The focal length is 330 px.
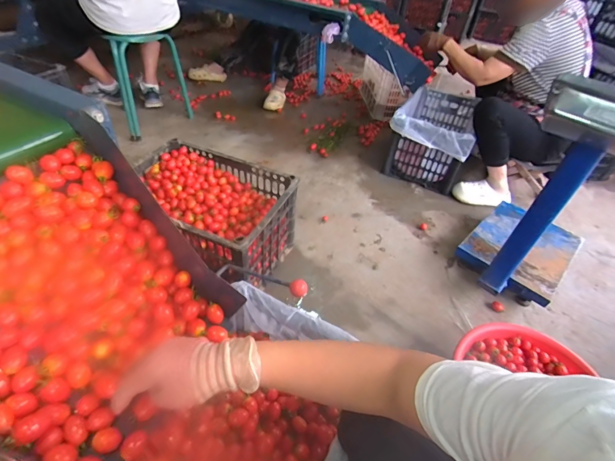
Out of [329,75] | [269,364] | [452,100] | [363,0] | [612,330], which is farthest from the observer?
[329,75]

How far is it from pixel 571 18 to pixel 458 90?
138.9 cm

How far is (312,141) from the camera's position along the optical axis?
1652 mm

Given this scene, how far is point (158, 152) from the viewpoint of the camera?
3.500ft

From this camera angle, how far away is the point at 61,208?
0.499m

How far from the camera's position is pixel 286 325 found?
677mm

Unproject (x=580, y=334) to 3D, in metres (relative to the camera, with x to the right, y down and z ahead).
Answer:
(0.854, 0.326, 1.042)

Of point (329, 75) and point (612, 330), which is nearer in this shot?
point (612, 330)

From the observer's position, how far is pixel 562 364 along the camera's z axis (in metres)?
0.847

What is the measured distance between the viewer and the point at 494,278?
3.314 ft

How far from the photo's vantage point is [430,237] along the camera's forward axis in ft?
4.164

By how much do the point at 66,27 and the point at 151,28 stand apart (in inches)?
19.29

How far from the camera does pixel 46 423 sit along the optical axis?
14.35 inches

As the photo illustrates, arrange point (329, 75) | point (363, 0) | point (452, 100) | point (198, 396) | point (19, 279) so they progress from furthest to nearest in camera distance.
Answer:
point (329, 75) → point (452, 100) → point (363, 0) → point (19, 279) → point (198, 396)

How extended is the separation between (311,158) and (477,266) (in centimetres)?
86.0

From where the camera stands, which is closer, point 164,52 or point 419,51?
point 419,51

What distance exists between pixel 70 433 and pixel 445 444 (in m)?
0.404

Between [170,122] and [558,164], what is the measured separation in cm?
185.6

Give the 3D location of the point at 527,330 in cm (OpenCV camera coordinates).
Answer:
(58.5, 26.7, 88.9)

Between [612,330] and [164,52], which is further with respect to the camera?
[164,52]

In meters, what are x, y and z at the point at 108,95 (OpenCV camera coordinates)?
(-1.070, -0.727, 1.792)

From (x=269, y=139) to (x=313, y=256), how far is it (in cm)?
78.8

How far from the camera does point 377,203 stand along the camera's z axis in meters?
1.385
